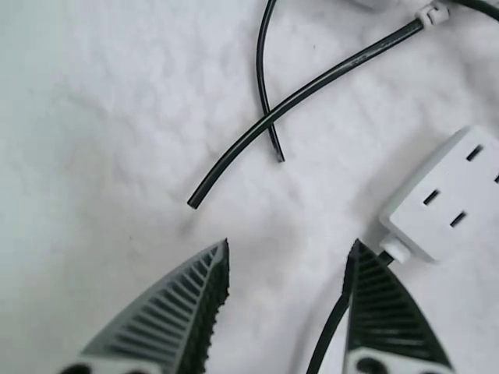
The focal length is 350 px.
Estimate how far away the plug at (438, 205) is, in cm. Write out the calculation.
True size ≈ 4.5 cm
Opposite edges: (438, 149), (438, 259)
Size in the image = 259 - 149 = 110 px
Distance = focal length * true size / size in the image = 350 * 4.5 / 110 = 14.3 cm
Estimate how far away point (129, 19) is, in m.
0.185
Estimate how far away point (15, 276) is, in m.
0.187
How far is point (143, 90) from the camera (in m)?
0.180
